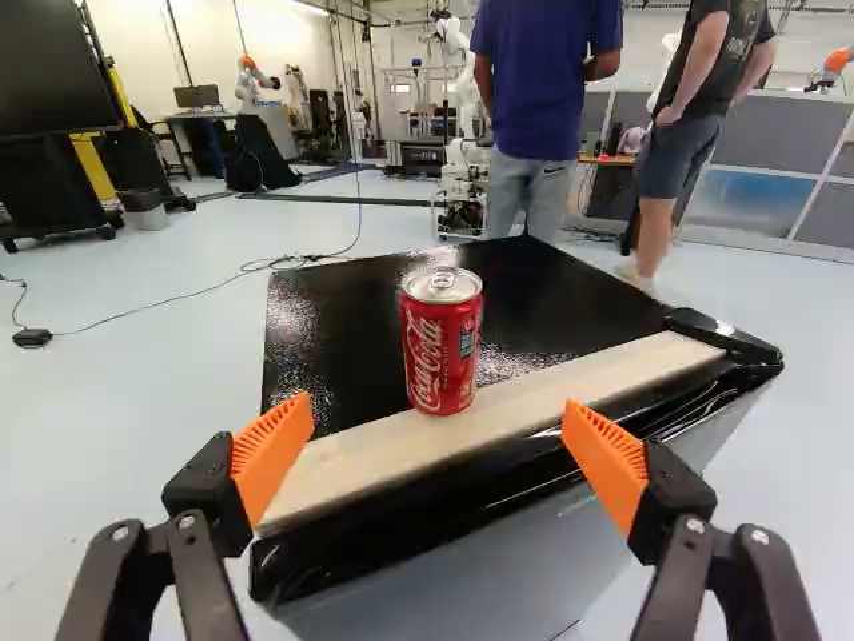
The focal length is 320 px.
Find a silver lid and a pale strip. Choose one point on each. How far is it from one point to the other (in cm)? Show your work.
Silver lid: at (441, 286), depth ~ 20.9 cm
Pale strip: at (342, 466), depth ~ 21.9 cm
Gap across the image ~ 14.0 cm
Depth gap = 21.9 - 20.9 = 1.0 cm
Distance = sqrt(gap across the image**2 + depth gap**2) = sqrt(14.0**2 + 1.0**2) = 14.0 cm
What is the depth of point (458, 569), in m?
0.235
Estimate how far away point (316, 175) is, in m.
5.758
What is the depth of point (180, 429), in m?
1.195
